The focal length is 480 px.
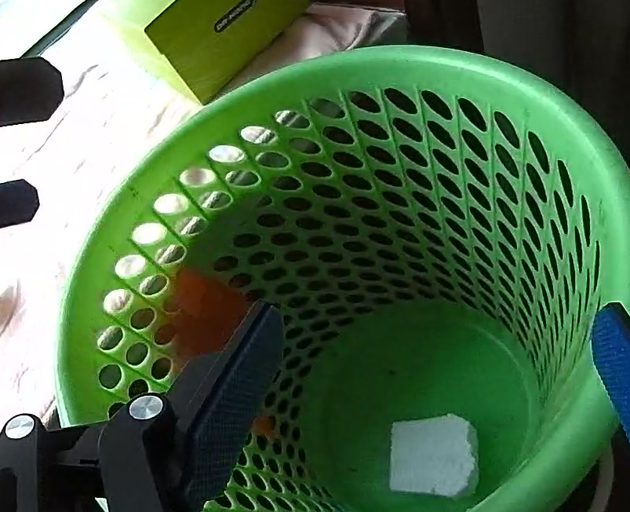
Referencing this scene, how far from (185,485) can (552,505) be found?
0.307ft

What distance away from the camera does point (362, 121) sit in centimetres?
29.0

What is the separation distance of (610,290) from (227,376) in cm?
12.0

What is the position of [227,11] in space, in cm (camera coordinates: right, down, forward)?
(-8.0, -19.1, 35.3)

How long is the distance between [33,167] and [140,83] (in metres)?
0.156

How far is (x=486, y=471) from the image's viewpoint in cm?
31.3

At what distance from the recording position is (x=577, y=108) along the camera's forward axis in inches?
6.92

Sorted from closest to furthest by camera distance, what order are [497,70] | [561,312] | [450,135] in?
[497,70] < [561,312] < [450,135]

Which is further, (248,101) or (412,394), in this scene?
(412,394)

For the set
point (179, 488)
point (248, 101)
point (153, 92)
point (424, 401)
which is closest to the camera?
point (179, 488)

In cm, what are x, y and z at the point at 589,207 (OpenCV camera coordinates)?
(10.6, -1.7, 16.6)

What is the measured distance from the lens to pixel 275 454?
328 mm

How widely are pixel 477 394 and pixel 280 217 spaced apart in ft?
0.648

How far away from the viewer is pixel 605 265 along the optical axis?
0.479 feet

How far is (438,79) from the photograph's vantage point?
0.238 meters

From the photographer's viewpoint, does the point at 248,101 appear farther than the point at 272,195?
No

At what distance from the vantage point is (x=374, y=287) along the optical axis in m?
0.400

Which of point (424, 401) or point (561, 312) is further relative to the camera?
point (424, 401)

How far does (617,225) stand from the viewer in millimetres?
141

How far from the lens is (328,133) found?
0.300m

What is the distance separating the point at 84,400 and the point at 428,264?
0.268 m

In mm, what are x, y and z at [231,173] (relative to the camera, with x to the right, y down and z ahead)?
(-55, -51, 308)

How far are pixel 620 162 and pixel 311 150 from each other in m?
0.198
